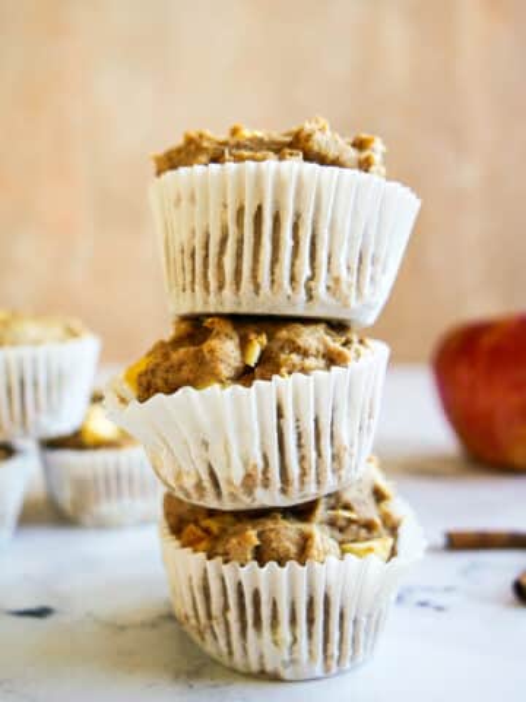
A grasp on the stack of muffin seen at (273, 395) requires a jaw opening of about 7.4 cm.
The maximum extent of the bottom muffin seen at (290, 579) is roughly 6.9 cm.
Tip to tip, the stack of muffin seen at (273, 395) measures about 14.8 cm.
